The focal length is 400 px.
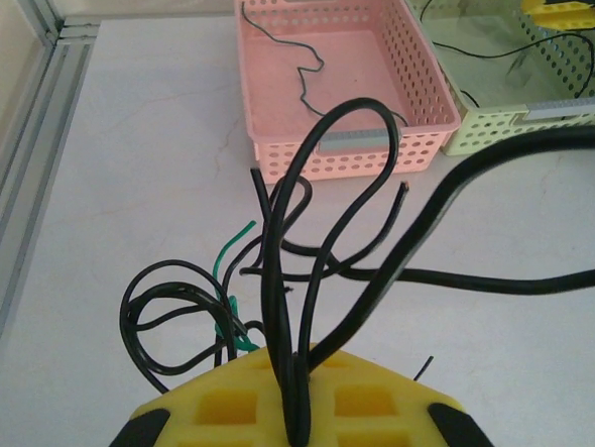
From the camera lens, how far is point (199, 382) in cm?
7.3

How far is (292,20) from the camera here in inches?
21.75

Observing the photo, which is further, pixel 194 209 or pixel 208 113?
pixel 208 113

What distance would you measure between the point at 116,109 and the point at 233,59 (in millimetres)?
172

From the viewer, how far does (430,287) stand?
1.260 feet

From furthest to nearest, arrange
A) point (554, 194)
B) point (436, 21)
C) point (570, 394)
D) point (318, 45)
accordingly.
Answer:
point (436, 21)
point (318, 45)
point (554, 194)
point (570, 394)

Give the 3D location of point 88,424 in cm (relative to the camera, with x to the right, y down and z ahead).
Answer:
(-16.7, 16.0, 31.4)

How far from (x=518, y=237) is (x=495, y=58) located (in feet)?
0.96

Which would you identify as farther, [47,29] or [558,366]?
[47,29]

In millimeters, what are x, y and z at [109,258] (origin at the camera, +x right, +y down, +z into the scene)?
(-185, 35, 387)

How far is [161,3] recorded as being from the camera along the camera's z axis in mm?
608

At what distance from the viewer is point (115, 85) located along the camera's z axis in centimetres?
51.2

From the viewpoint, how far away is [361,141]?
0.37 metres

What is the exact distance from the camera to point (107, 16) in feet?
1.99

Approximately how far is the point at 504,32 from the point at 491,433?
0.55m

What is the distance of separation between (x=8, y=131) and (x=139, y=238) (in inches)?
10.33

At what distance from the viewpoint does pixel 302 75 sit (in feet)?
1.71

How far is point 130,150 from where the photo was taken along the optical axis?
17.98 inches

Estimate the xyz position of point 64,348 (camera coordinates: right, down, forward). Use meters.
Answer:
(-0.204, 0.109, 0.343)

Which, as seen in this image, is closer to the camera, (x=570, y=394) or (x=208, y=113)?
(x=570, y=394)

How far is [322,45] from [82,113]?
0.33 meters

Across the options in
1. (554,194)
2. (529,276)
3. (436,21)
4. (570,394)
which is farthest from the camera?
(436,21)

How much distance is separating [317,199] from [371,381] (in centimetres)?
36.1
